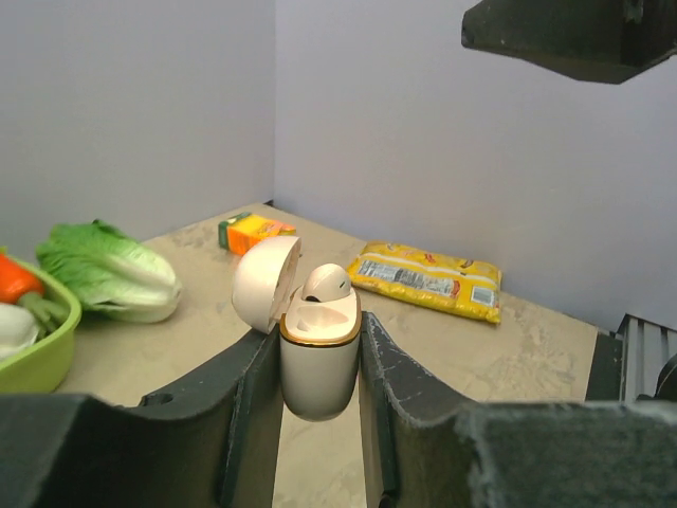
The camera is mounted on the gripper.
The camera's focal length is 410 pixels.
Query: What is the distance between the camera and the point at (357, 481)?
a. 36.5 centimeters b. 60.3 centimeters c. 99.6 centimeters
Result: a.
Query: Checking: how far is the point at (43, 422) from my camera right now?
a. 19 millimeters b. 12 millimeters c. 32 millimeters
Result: c.
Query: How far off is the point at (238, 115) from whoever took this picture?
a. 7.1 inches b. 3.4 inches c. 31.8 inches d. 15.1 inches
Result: c.
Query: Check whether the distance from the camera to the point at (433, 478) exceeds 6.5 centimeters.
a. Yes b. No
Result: b.
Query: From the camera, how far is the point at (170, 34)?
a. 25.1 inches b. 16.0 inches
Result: a.
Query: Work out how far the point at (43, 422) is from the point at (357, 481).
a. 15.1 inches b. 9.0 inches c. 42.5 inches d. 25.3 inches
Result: a.
